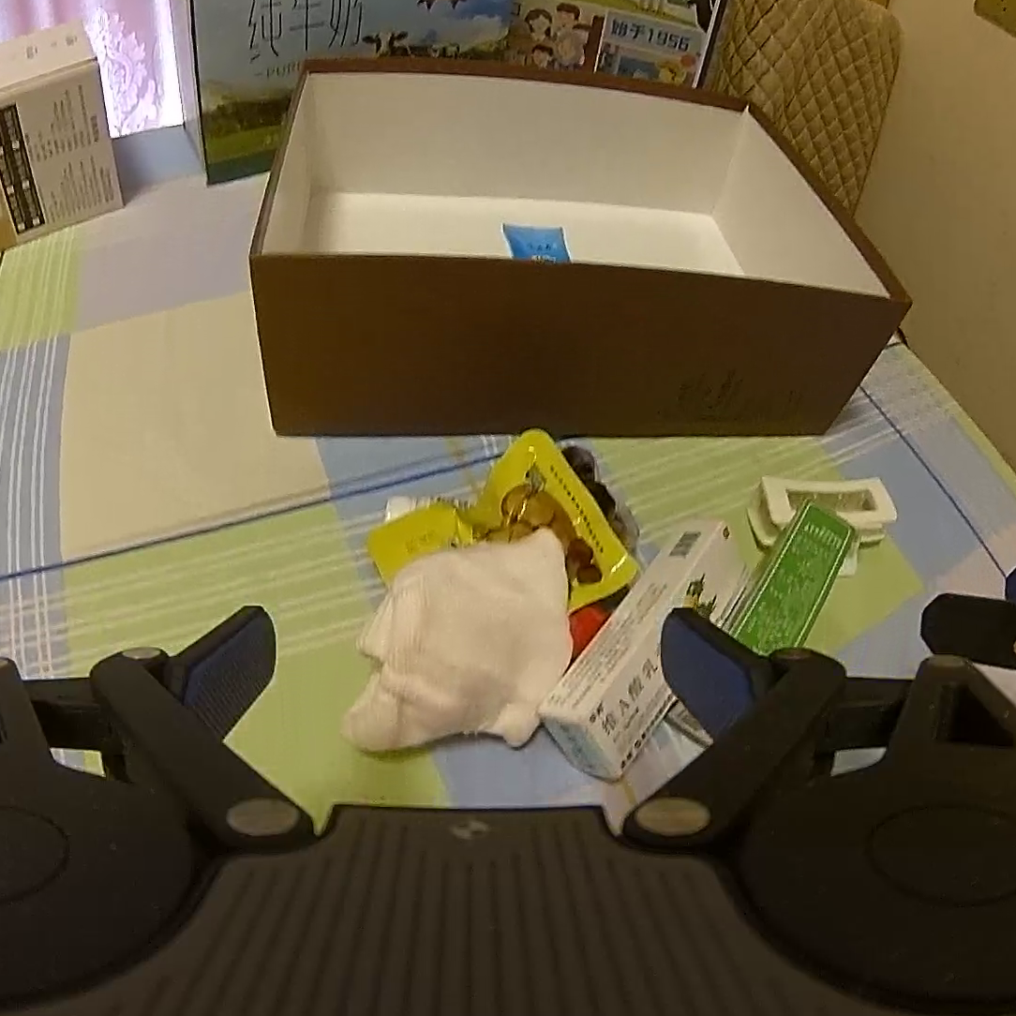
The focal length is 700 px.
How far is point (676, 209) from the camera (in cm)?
54.6
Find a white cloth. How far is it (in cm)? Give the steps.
Pixel: (470, 639)
Edges: (451, 550), (458, 733)
Size in pixels = √((458 − 451)² + (733 − 550)²) = 183 px
Physical size ≈ 7.1 cm
Distance from the camera = focal length × physical size ÷ size in pixels = 700 × 7.1 ÷ 183 = 27.2 cm
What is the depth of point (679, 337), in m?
0.330
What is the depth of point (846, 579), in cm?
34.3
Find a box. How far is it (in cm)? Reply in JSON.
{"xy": [714, 297], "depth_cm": 31.0}
